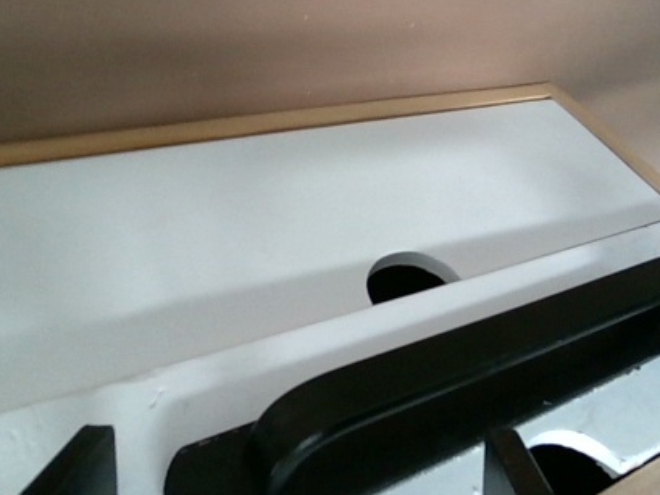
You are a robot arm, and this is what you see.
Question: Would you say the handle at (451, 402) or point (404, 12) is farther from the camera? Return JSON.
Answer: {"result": "point (404, 12)"}

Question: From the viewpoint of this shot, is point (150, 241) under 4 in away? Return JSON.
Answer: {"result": false}

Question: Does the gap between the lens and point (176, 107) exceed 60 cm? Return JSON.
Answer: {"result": false}

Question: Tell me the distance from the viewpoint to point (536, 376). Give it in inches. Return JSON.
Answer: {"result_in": 7.9}

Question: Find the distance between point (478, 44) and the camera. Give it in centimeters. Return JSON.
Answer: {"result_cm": 31.8}

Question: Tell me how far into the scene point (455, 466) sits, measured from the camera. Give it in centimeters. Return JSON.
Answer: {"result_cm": 18.5}

